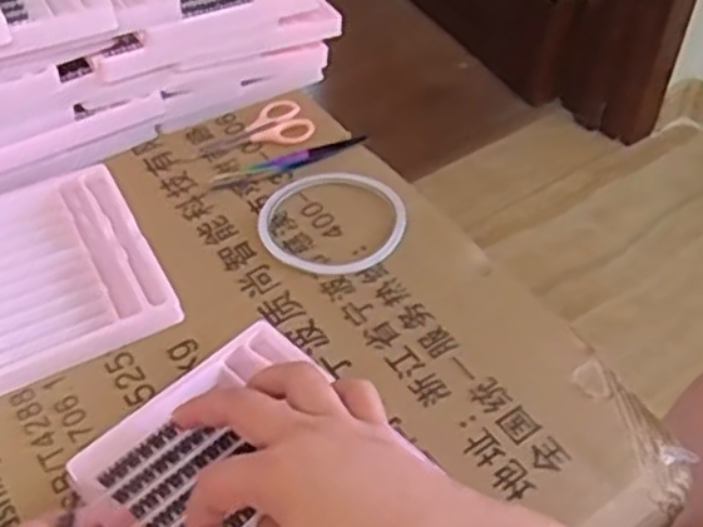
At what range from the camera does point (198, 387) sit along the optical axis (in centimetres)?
47.7

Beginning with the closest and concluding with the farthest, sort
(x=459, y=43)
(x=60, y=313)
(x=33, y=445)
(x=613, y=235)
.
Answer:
1. (x=33, y=445)
2. (x=60, y=313)
3. (x=613, y=235)
4. (x=459, y=43)

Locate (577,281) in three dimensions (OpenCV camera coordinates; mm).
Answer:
(340, 26, 1325)

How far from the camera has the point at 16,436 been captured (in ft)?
1.53

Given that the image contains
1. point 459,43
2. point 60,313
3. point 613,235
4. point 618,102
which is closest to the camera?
point 60,313

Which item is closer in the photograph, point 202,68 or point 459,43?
point 202,68

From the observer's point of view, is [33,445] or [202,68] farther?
[202,68]

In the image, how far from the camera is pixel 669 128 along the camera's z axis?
1537mm

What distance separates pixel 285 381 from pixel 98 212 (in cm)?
21.0

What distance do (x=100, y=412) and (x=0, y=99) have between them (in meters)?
0.21

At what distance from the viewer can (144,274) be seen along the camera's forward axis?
53.1 centimetres

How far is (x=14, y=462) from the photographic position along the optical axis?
1.500ft

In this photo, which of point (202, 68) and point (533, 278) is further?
point (533, 278)

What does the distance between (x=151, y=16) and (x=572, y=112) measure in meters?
1.14

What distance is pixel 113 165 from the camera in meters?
0.61

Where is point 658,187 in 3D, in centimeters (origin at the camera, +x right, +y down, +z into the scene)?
(51.0, -12.7, 145.6)

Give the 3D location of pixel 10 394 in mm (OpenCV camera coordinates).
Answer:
(-188, 72, 482)

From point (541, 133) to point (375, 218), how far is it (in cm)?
103.8

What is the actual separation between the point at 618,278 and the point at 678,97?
1.386ft

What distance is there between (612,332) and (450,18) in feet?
2.64

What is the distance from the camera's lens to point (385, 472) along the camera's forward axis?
36.8cm

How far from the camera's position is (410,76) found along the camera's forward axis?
1.64m

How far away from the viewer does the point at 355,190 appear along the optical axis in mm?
586
